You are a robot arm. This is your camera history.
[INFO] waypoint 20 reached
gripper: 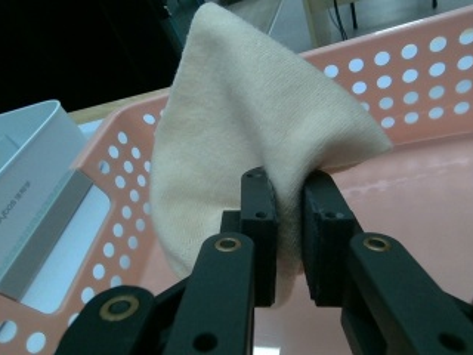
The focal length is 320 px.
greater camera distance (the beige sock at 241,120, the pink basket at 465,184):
the pink basket
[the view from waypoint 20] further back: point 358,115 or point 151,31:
point 151,31
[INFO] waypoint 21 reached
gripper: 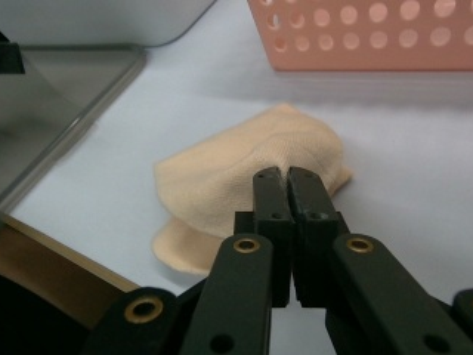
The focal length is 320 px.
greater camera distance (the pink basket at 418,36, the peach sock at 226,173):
the pink basket
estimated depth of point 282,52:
20.8 cm
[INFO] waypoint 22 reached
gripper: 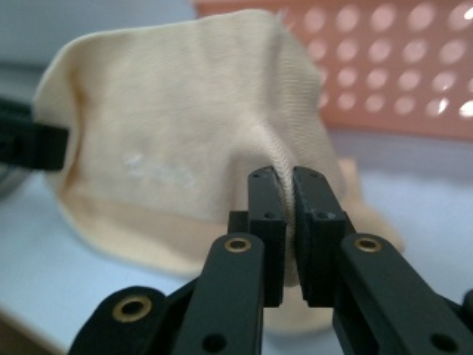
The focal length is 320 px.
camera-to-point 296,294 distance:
11.3 cm
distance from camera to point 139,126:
16.5 cm
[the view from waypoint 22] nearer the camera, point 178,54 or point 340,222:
point 340,222
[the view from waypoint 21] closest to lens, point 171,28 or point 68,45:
point 171,28
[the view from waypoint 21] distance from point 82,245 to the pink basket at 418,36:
21.6 cm
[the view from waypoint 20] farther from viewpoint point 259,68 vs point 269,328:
point 269,328
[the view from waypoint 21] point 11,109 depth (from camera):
32.9 cm
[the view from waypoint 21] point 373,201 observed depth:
14.1 cm
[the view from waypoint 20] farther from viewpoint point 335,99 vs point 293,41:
point 293,41
